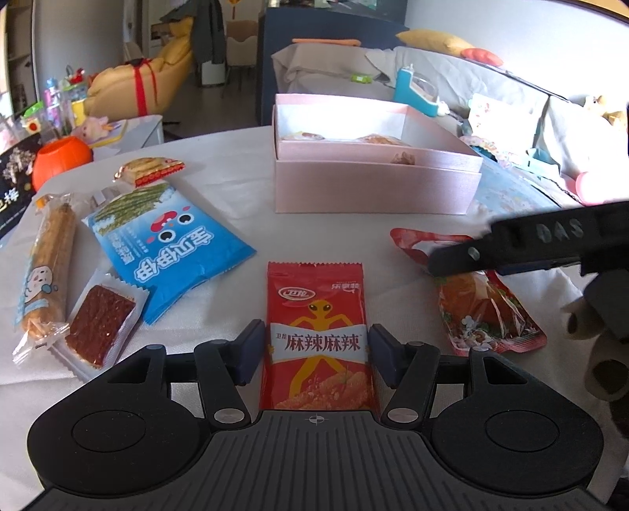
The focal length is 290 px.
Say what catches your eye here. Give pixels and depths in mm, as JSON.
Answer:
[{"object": "red spicy-strip packet", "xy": [317, 334], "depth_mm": 146}, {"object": "pink box", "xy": [376, 189], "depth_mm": 249}]

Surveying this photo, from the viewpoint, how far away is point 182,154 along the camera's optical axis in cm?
34.0

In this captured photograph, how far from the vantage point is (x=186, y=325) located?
162 millimetres

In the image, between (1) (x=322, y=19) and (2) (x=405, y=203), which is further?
(1) (x=322, y=19)

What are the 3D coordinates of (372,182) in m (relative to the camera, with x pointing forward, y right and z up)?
(0.243, 0.048, 0.066)

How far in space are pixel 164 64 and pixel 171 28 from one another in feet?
1.164

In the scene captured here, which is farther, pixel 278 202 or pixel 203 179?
pixel 203 179

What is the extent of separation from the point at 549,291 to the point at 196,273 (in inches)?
11.66

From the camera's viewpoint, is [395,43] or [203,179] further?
[395,43]

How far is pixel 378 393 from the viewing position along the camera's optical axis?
0.132 meters

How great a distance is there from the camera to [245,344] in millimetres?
105

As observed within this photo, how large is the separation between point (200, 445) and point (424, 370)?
0.065 meters

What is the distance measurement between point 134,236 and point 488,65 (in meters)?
1.475

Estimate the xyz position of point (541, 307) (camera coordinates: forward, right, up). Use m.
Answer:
(0.194, 0.192, -0.040)

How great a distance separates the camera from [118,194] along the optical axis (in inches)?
9.75

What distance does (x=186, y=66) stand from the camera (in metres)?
1.394

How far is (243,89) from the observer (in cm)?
291.6

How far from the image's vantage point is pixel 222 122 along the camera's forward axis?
2.061 meters
